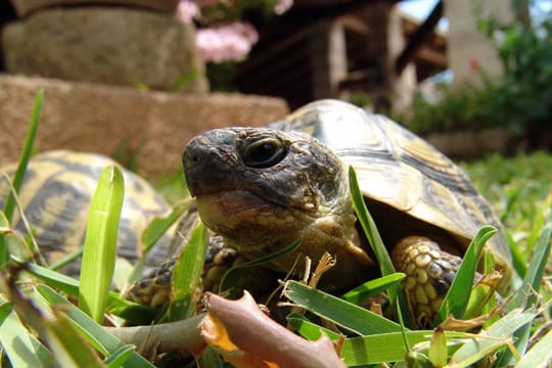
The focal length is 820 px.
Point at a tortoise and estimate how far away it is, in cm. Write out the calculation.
Location: (319, 198)
Endpoints: (184, 168), (503, 232)
Apparent span = sqrt((503 - 184)^2 + (232 - 168)^2) = 325 px
Physical span ≈ 9.1 cm
Distance = focal length * physical span / apparent span = 820 * 9.1 / 325 = 23.0 cm
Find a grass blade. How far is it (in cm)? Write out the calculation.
Location: (377, 246)
Endpoints: (349, 167), (408, 326)
Apparent span = sqrt((408 - 349)^2 + (326 - 167)^2) = 170 px
Physical span ≈ 4.5 cm
Distance = focal length * physical span / apparent span = 820 * 4.5 / 170 = 21.7 cm
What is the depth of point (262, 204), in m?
0.21
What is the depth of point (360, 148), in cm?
26.2
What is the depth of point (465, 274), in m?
0.21
